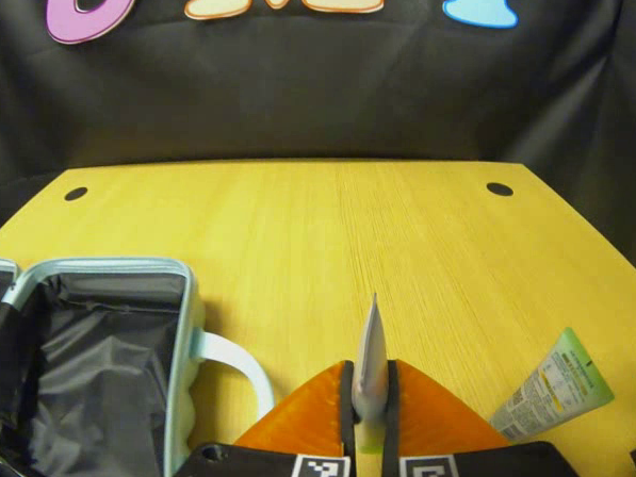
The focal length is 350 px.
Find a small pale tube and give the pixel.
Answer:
(372, 355)

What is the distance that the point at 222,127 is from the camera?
605mm

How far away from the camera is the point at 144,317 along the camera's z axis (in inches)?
12.43

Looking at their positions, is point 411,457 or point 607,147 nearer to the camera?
point 411,457

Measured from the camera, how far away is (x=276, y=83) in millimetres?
550

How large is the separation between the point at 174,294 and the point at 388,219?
0.320 metres

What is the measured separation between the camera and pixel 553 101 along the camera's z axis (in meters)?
0.555

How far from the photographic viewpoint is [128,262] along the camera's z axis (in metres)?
0.303

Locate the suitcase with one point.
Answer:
[62, 365]

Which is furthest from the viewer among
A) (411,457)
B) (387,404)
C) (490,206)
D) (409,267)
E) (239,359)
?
(490,206)

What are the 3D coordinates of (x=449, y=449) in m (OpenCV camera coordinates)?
(0.032, 0.066, 0.071)

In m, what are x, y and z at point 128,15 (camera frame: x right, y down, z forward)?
(-0.373, -0.441, 0.416)

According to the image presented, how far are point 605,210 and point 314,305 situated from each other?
717mm

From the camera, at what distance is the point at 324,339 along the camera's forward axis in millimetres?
322

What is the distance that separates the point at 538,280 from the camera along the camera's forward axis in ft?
1.220

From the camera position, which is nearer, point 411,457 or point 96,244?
point 411,457

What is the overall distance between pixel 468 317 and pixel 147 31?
712 mm

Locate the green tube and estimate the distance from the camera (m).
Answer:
[553, 388], 0.144 m

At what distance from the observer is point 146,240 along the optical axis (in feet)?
1.496

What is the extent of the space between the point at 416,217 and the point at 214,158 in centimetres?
42.5
